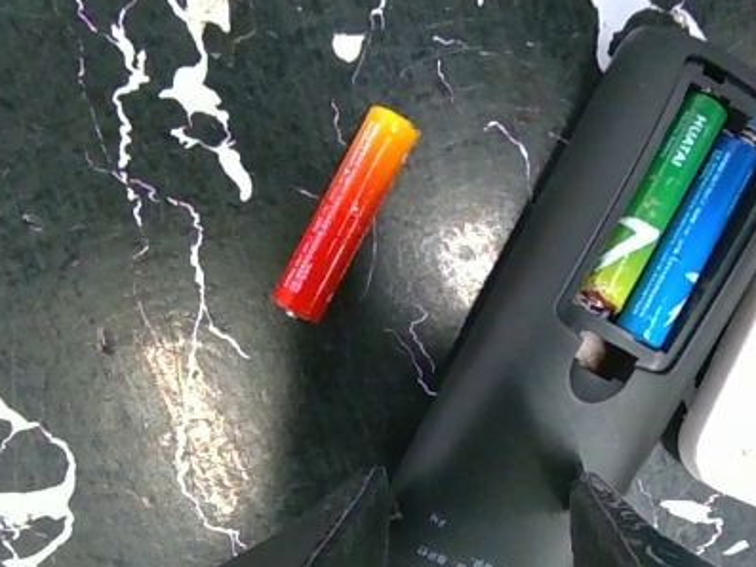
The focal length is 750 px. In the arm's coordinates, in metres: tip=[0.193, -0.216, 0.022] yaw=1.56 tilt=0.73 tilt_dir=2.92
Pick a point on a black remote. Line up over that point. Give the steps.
Black remote: pixel (503, 503)
Going straight down, the gripper lands at: (476, 491)
Error right in the picture ≈ 0.005 m
Error up in the picture ≈ -0.003 m
Picture right, in the arm's axes = (cos(yaw), sin(yaw)) = (cos(1.56), sin(1.56)) = (0.011, 1.000)
Picture up, in the arm's axes = (-sin(yaw), cos(yaw)) = (-1.000, 0.011)
Move = error right * picture right + error up * picture up = 0.005 * (0.011, 1.000) + (-0.003) * (-1.000, 0.011) = (0.003, 0.005) m
New position = tip + move = (0.193, -0.216) + (0.003, 0.005) = (0.196, -0.211) m
Length of the move = sqrt(0.003^2 + 0.005^2) = 0.006 m
Already lined up (within 0.02 m)? 0.006 < 0.02, so yes
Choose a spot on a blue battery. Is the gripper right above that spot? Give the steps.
Blue battery: pixel (690, 246)
Going straight down, the gripper lands at: (476, 491)
Error right in the picture ≈ 0.040 m
Error up in the picture ≈ 0.048 m
Picture right, in the arm's axes = (cos(yaw), sin(yaw)) = (cos(1.56), sin(1.56)) = (0.011, 1.000)
Picture up, in the arm's axes = (-sin(yaw), cos(yaw)) = (-1.000, 0.011)
Move = error right * picture right + error up * picture up = 0.040 * (0.011, 1.000) + 0.048 * (-1.000, 0.011) = (-0.048, 0.041) m
New position = tip + move = (0.193, -0.216) + (-0.048, 0.041) = (0.145, -0.175) m
Length of the move = sqrt((-0.048)^2 + 0.041^2) = 0.063 m
Lined up (within 0.02 m)? 0.063 >= 0.02, so no
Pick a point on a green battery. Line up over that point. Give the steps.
Green battery: pixel (652, 208)
Going straight down, the gripper lands at: (476, 491)
Error right in the picture ≈ 0.032 m
Error up in the picture ≈ 0.055 m
Picture right, in the arm's axes = (cos(yaw), sin(yaw)) = (cos(1.56), sin(1.56)) = (0.011, 1.000)
Picture up, in the arm's axes = (-sin(yaw), cos(yaw)) = (-1.000, 0.011)
Move = error right * picture right + error up * picture up = 0.032 * (0.011, 1.000) + 0.055 * (-1.000, 0.011) = (-0.055, 0.033) m
New position = tip + move = (0.193, -0.216) + (-0.055, 0.033) = (0.138, -0.183) m
Length of the move = sqrt((-0.055)^2 + 0.033^2) = 0.064 m
Already lined up (within 0.02 m)? 0.064 >= 0.02, so no
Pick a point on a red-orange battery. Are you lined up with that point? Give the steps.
Red-orange battery: pixel (345, 212)
Going straight down, the gripper lands at: (476, 491)
Error right in the picture ≈ -0.026 m
Error up in the picture ≈ 0.055 m
Picture right, in the arm's axes = (cos(yaw), sin(yaw)) = (cos(1.56), sin(1.56)) = (0.011, 1.000)
Picture up, in the arm's axes = (-sin(yaw), cos(yaw)) = (-1.000, 0.011)
Move = error right * picture right + error up * picture up = -0.026 * (0.011, 1.000) + 0.055 * (-1.000, 0.011) = (-0.055, -0.025) m
New position = tip + move = (0.193, -0.216) + (-0.055, -0.025) = (0.138, -0.241) m
Length of the move = sqrt((-0.055)^2 + (-0.025)^2) = 0.060 m
Lined up (within 0.02 m)? 0.060 >= 0.02, so no
